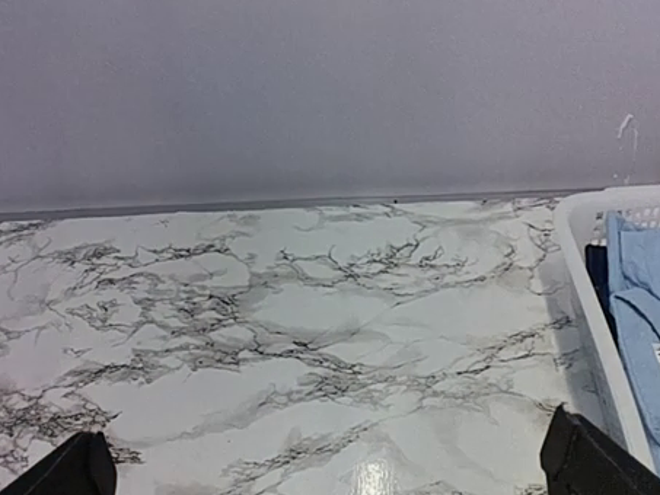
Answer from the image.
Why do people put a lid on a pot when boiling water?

A lid keeps the heat in, so the water boils faster.

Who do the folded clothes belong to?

Can't tell from the photo.

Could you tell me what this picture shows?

A white marble-patterned surface against a plain grayish wall, with a white basket holding light blue fabric at the right and dark gripper tips at the bottom corners.

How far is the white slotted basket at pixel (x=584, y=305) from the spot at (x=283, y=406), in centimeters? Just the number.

25.5

